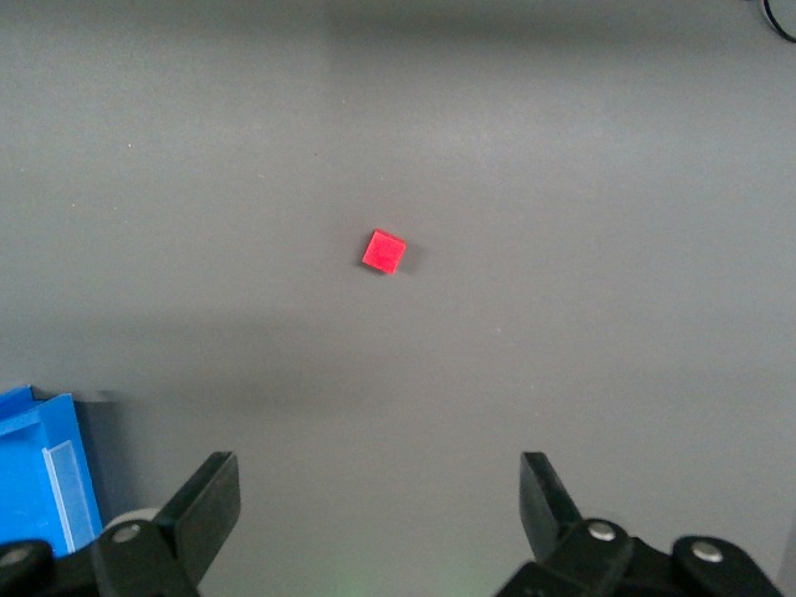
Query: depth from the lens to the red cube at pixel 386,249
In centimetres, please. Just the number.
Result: 51.7
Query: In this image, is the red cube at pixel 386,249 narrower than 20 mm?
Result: No.
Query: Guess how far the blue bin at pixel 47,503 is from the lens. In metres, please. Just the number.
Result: 0.554
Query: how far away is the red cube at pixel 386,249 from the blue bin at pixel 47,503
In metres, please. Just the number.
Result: 0.491
